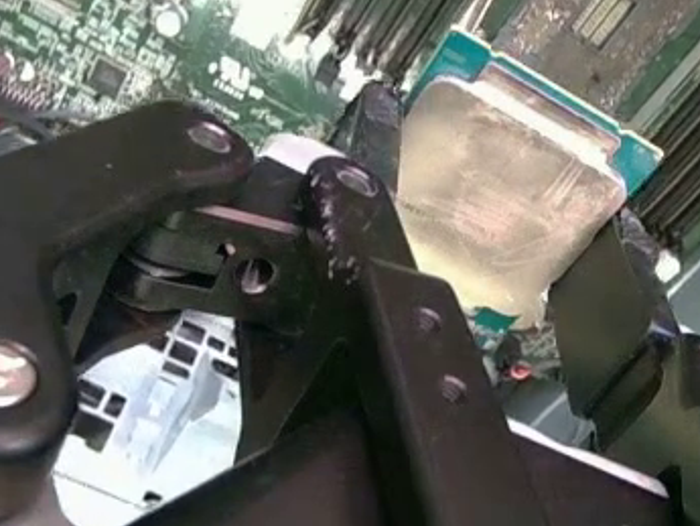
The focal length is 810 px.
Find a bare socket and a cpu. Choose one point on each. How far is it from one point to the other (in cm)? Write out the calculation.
Bare socket: at (607, 5), depth ≈ 26.2 cm
Cpu: at (506, 193), depth ≈ 14.5 cm
Gap across the image ≈ 8.1 cm
Depth gap = 26.2 - 14.5 = 11.7 cm
Straight-line distance = √(gap across the image² + depth gap²) = √(8.1² + 11.7²) = 14.2 cm
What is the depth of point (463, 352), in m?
0.084
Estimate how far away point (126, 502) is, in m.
0.288
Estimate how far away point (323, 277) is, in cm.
9.7
